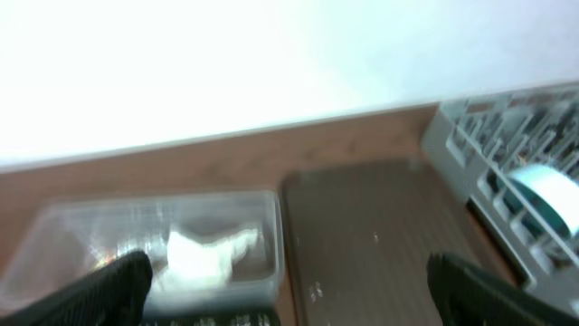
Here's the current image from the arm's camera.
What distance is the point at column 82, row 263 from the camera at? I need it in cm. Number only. 43.6
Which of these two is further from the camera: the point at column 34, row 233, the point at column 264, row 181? point at column 264, row 181
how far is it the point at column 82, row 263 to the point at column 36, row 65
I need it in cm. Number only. 32.1
